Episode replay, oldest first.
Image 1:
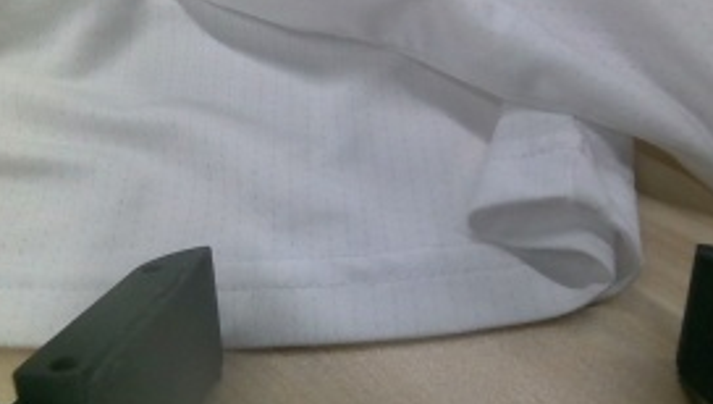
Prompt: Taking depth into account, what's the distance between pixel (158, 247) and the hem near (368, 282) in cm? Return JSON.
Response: {"result_cm": 4.3}

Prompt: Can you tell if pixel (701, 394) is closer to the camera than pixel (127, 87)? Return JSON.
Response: {"result": true}

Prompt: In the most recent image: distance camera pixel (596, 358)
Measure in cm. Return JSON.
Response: {"result_cm": 10.2}

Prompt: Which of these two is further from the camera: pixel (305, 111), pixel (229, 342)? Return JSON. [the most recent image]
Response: {"result": "pixel (305, 111)"}

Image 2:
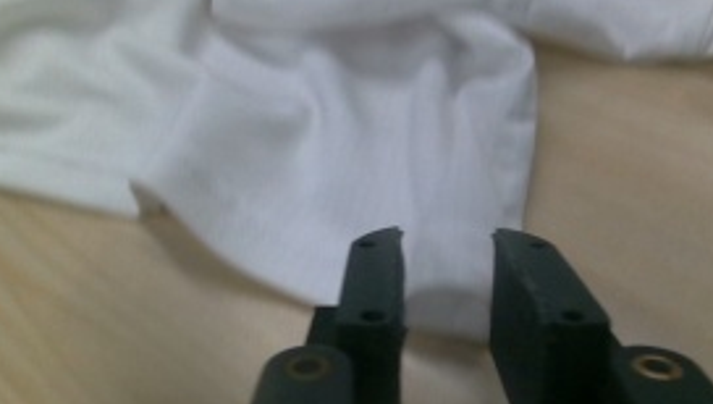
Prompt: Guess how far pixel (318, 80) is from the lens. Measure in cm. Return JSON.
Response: {"result_cm": 19.1}

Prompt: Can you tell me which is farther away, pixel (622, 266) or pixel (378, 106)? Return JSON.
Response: {"result": "pixel (378, 106)"}

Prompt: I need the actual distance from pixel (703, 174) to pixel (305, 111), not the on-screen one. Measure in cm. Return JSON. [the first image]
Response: {"result_cm": 8.8}

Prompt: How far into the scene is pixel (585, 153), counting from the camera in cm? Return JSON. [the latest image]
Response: {"result_cm": 16.0}

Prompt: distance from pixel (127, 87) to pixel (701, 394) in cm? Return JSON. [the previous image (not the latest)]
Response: {"result_cm": 13.5}

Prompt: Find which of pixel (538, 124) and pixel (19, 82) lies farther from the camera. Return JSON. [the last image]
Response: {"result": "pixel (19, 82)"}

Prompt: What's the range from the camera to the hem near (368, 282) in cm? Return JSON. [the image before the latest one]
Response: {"result_cm": 11.0}

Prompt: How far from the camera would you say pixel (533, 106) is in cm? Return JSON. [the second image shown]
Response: {"result_cm": 16.6}

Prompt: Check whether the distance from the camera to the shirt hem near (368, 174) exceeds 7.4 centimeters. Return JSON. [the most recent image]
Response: {"result": true}

